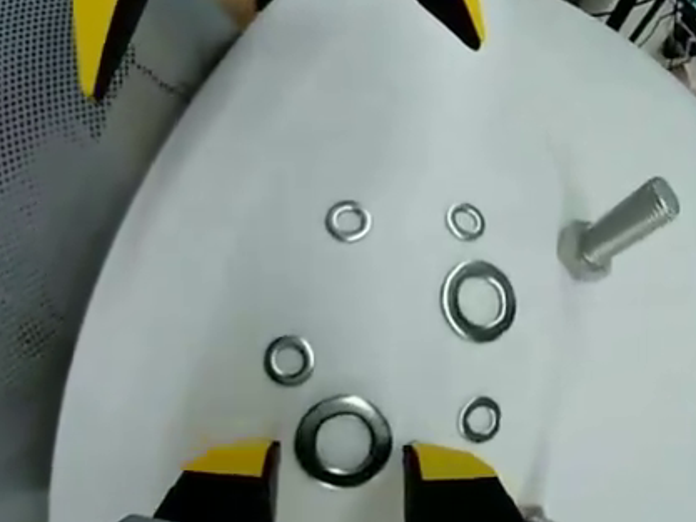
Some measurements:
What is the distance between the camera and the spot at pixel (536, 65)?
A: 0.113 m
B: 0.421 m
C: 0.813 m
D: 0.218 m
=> D
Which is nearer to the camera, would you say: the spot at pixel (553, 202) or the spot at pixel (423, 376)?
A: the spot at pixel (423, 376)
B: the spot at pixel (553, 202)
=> A
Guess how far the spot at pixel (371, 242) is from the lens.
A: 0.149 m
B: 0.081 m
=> A
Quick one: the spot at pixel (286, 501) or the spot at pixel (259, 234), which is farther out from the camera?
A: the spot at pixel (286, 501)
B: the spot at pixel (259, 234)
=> B
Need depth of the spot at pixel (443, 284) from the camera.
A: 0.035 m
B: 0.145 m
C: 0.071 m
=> B
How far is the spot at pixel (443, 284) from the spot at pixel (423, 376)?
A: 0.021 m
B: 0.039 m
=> B
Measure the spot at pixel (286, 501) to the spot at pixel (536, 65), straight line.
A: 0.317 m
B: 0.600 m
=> A
